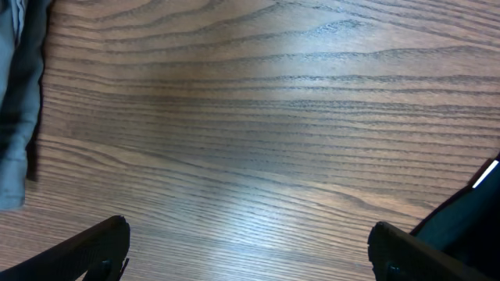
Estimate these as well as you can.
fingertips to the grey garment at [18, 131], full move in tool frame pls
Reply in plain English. It needs 16.3 centimetres to the left, 0.1 centimetres up and 9.0 centimetres forward.
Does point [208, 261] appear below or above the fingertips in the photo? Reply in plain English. Point [208, 261] appears below the fingertips in the photo.
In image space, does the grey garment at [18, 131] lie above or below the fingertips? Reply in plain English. The grey garment at [18, 131] appears above the fingertips in the image.
